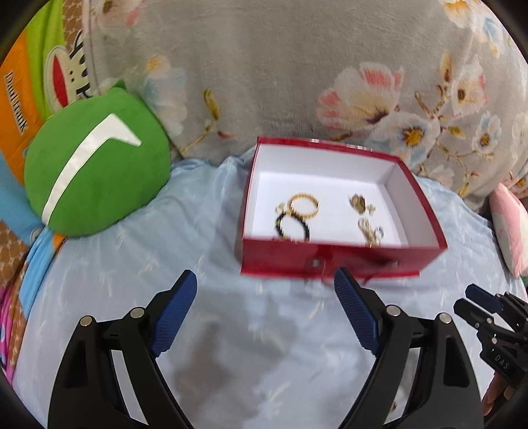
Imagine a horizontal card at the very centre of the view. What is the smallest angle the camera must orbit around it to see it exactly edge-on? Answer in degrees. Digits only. 44
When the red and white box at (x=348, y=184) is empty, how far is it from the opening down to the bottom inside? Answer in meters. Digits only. 0.091
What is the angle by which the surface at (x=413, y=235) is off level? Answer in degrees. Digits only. 87
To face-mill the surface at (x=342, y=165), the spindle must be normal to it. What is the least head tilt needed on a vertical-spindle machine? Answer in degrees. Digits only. 85
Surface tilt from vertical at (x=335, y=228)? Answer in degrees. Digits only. 84
